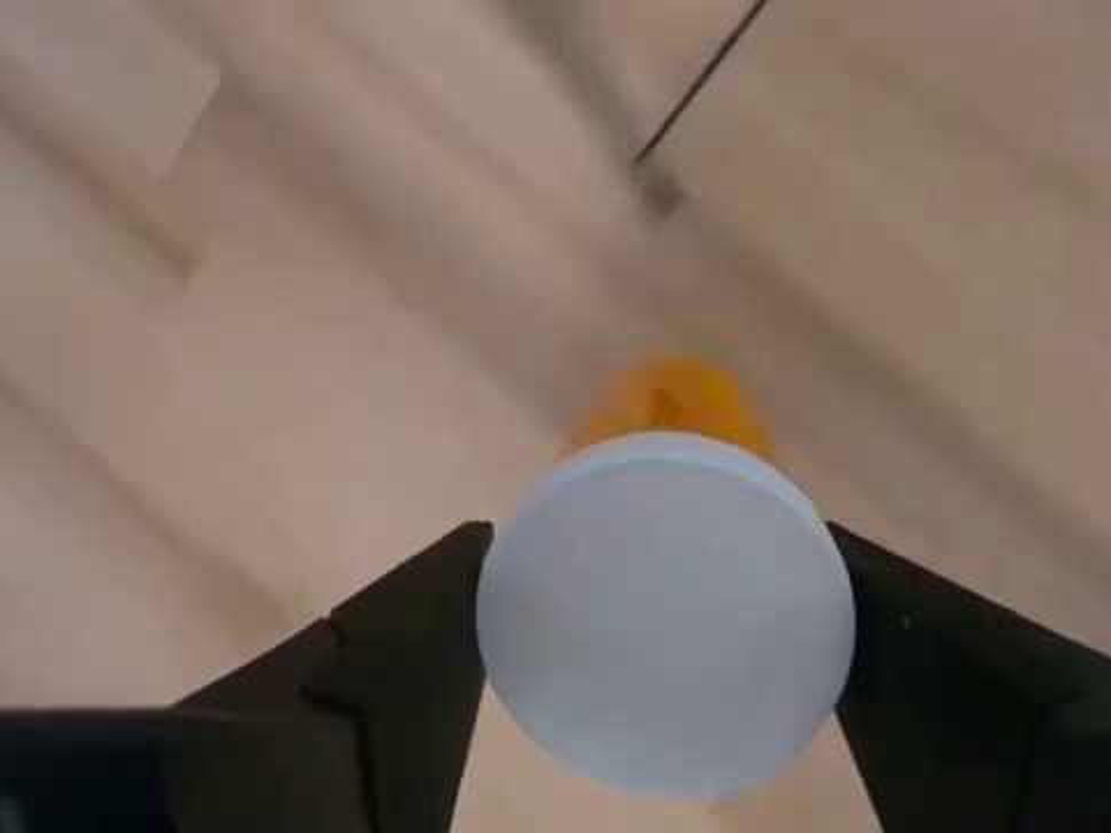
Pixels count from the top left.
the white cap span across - 4.4 centimeters
